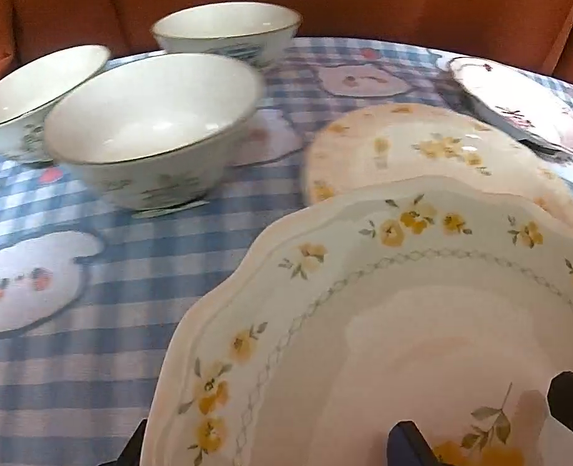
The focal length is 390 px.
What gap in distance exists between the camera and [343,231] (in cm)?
13.1

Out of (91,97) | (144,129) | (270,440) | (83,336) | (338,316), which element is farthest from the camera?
(144,129)

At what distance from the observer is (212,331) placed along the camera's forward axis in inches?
4.03

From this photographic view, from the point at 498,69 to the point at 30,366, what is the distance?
0.531 metres

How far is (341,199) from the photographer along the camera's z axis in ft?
0.436

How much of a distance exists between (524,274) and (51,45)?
0.501 metres

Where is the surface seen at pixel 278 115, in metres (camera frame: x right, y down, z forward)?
(-0.006, -0.100, 0.315)

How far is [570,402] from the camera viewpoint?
0.101 m

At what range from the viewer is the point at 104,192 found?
18.2 cm

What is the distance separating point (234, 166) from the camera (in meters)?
0.267

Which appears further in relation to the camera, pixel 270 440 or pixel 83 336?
pixel 83 336

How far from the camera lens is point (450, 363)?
4.99 inches

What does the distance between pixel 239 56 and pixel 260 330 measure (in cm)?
24.3

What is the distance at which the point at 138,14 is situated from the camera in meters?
0.375

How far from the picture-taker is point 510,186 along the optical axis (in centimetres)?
25.3

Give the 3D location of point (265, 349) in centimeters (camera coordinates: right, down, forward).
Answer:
(-0.6, 3.5, 11.3)

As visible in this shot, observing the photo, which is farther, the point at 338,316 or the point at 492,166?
the point at 492,166

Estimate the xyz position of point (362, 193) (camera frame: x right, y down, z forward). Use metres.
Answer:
(0.027, -0.015, 0.135)

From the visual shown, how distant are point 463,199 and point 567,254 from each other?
0.056 metres

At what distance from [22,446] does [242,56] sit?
0.299 metres

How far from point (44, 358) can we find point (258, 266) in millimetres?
142

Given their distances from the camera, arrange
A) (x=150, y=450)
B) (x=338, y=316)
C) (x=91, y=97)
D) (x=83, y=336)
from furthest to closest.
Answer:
1. (x=91, y=97)
2. (x=83, y=336)
3. (x=338, y=316)
4. (x=150, y=450)

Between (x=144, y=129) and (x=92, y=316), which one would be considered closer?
(x=92, y=316)
